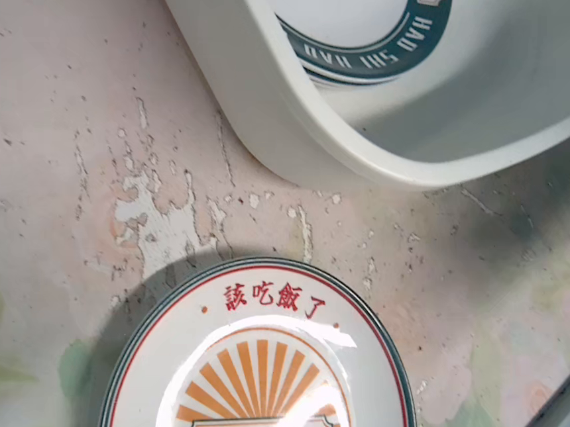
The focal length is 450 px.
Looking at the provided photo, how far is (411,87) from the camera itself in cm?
33.9

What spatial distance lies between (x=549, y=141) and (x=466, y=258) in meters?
0.11

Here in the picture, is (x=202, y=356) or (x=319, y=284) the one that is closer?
(x=202, y=356)

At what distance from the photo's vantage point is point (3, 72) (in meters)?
0.21

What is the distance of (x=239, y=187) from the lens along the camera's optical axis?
263 millimetres

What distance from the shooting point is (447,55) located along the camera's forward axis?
1.191 feet

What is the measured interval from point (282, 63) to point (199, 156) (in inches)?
3.59

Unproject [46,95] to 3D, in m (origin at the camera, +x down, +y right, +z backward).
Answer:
(-0.055, -0.122, -0.220)

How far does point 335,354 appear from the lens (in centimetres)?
25.6

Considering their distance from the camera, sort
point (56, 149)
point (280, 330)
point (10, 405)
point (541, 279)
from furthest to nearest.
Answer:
point (541, 279)
point (280, 330)
point (56, 149)
point (10, 405)

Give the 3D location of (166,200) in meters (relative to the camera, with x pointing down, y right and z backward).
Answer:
(-0.005, -0.066, -0.238)

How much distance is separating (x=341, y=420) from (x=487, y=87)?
25.3 centimetres

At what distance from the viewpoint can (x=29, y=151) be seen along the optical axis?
209 millimetres

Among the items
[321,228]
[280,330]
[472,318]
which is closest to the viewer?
[280,330]

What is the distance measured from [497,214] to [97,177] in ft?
0.94

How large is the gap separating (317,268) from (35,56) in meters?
0.18

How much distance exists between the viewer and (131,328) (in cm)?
21.3

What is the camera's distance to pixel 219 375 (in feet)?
0.73

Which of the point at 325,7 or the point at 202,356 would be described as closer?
the point at 202,356

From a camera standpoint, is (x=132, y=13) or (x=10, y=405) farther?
(x=132, y=13)

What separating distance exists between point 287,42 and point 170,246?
11.1 centimetres

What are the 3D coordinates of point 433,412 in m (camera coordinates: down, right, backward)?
(0.122, 0.094, -0.292)

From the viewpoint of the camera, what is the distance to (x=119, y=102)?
9.38 inches
